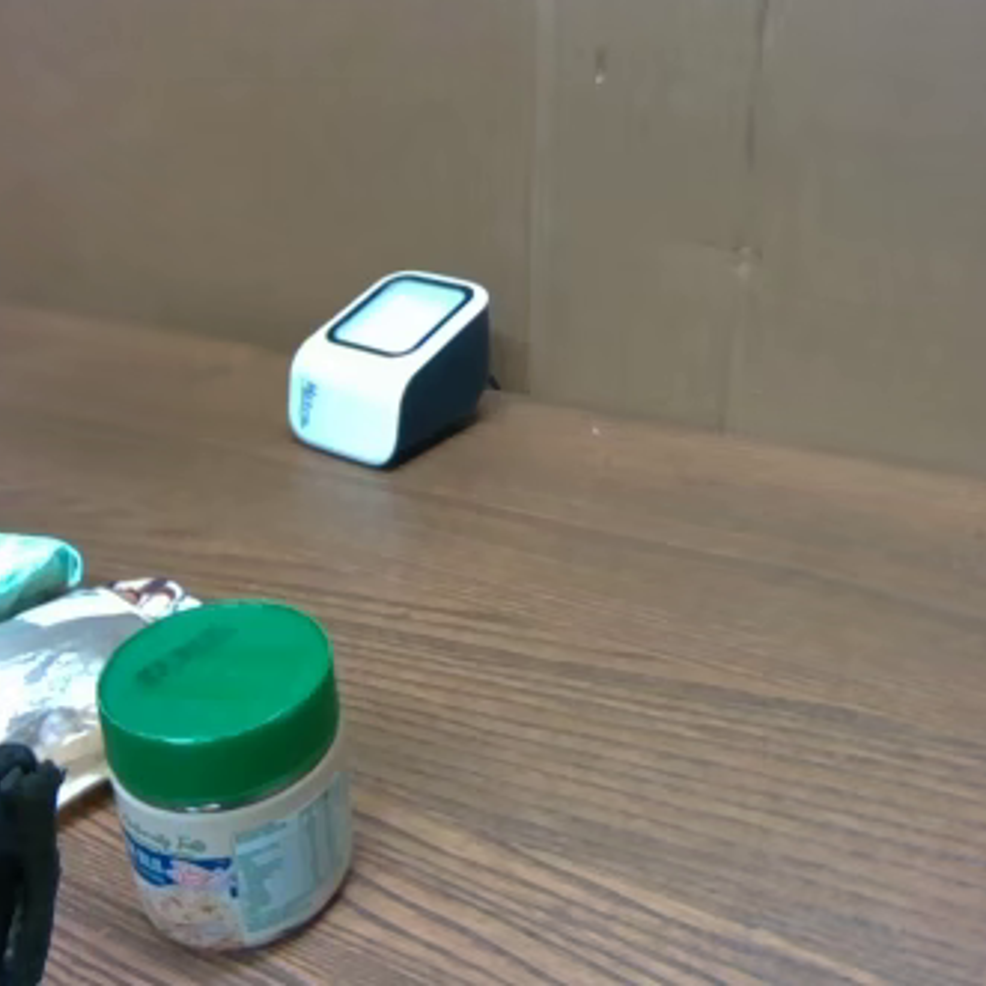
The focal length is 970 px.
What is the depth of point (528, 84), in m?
0.622
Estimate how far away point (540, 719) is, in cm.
38.4
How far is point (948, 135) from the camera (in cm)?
53.2
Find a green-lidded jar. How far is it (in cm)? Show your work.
Position in the image: (218, 692)
Opposite edges: (117, 791), (341, 759)
Size in the image = √((341 - 117)² + (791 - 759)²) = 226 px
True size ≈ 6.0 cm
Distance from the camera = focal length · true size / size in the image = 970 · 6.0 / 226 = 25.8 cm
